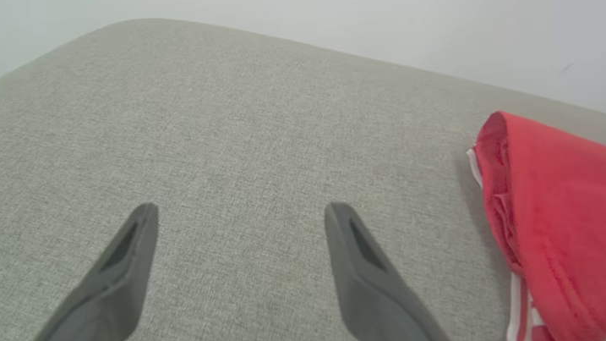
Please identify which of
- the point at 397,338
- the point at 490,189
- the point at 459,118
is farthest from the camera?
the point at 459,118

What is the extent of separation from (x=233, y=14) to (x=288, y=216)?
52.1cm

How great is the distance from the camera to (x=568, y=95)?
662 mm

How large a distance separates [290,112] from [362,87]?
0.318 feet

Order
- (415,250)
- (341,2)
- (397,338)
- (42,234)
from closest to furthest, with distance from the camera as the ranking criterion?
1. (397,338)
2. (42,234)
3. (415,250)
4. (341,2)

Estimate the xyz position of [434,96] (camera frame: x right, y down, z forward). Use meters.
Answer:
(0.118, -0.067, 0.399)

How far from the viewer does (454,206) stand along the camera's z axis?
263 mm

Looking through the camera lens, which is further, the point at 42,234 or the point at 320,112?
the point at 320,112

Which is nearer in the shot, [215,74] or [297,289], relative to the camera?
[297,289]

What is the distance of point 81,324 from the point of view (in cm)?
6.5

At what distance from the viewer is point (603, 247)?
0.20 m

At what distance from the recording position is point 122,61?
366 millimetres

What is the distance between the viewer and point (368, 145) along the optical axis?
0.30 m

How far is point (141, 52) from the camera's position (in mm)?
393

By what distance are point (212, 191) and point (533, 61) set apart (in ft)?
1.92

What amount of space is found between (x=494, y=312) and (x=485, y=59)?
20.88 inches

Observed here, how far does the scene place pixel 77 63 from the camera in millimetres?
357

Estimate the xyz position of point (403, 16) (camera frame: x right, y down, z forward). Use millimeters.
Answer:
(145, -223, 639)

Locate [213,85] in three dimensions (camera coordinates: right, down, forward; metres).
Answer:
(-0.074, -0.072, 0.342)

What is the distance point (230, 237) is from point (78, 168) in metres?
0.11

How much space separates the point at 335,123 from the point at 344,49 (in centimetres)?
38.8

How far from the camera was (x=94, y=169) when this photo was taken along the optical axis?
235 millimetres
